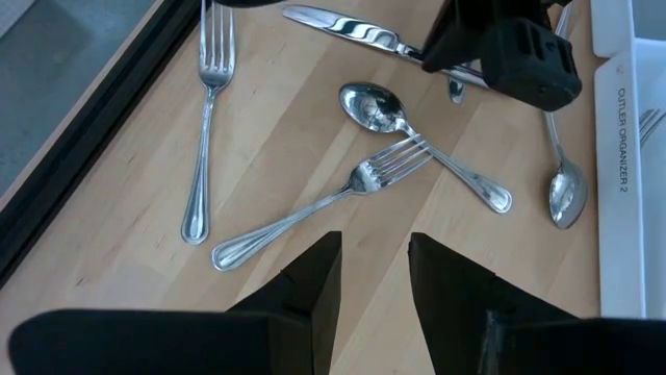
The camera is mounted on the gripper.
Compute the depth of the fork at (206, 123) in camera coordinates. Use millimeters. 268 mm.
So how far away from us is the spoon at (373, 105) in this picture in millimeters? 287 mm.
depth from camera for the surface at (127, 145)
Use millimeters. 260 mm.
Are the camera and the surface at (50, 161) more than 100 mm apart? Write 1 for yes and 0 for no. 1
